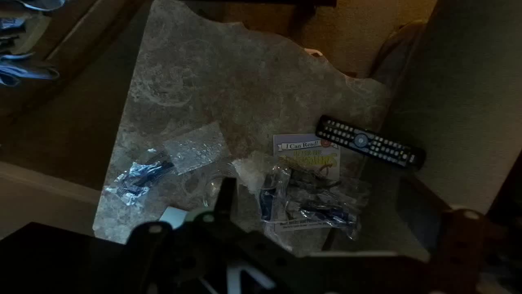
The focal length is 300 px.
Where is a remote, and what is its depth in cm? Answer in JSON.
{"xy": [370, 142], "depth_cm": 58.3}
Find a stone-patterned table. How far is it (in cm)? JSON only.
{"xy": [245, 90], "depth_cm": 64.2}
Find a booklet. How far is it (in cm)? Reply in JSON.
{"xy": [309, 148], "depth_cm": 67.4}
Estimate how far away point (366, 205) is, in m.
0.628
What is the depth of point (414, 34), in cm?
99.0
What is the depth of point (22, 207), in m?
1.117
